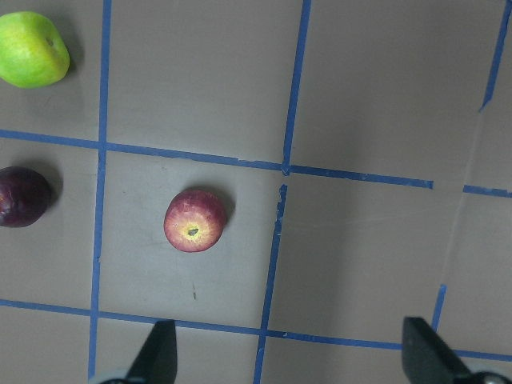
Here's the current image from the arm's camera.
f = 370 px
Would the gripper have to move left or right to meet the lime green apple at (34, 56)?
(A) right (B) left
B
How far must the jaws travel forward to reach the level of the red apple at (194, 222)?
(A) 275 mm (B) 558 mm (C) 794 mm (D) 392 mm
A
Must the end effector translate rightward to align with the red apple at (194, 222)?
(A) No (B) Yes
A
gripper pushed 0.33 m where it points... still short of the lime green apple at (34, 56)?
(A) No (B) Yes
A
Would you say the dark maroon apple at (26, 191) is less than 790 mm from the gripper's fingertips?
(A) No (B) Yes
B
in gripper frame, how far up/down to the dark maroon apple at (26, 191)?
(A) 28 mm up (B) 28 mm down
A
